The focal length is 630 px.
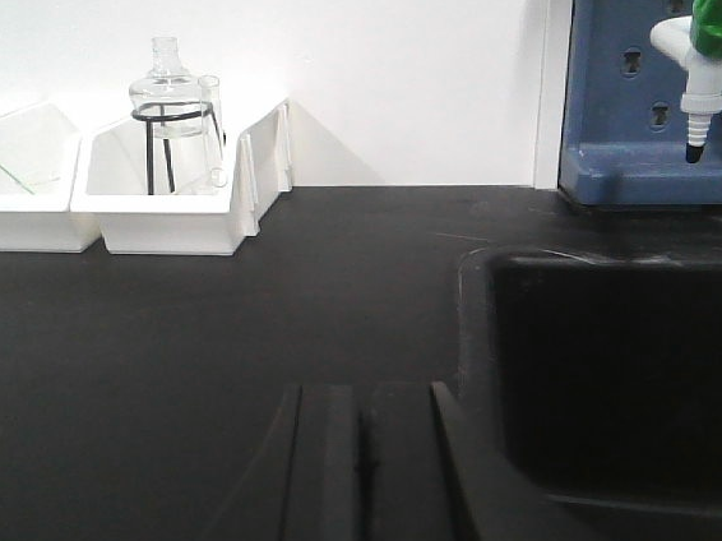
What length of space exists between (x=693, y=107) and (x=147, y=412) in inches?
16.07

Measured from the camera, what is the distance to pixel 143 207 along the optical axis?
0.587 m

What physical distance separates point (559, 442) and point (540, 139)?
1.112 feet

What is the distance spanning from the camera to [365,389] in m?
0.421

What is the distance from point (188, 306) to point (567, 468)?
40.1 cm

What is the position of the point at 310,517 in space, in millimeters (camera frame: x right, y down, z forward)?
(-6, 31, 81)

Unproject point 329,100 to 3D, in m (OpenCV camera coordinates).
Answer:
(-0.037, -0.204, 0.751)

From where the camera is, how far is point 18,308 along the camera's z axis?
0.552m

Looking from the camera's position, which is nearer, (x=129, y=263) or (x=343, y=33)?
(x=129, y=263)

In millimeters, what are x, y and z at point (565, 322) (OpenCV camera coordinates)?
(186, 47, 572)

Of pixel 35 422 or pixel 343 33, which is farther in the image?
pixel 343 33

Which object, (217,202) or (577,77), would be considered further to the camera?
(577,77)

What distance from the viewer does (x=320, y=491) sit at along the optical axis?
86 millimetres

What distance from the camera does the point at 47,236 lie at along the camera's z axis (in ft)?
2.101

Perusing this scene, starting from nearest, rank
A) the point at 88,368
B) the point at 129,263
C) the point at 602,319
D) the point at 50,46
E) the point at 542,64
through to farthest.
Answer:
the point at 88,368, the point at 602,319, the point at 129,263, the point at 542,64, the point at 50,46

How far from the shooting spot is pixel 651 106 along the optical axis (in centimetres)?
67.0

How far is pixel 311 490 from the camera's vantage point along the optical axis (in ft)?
0.282

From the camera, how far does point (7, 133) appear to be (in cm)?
71.5

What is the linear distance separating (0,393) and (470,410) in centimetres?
32.1

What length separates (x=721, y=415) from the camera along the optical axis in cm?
58.1

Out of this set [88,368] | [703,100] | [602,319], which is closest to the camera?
[703,100]

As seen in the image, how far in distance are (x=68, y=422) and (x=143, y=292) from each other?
0.174 metres

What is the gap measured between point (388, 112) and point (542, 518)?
70.5cm
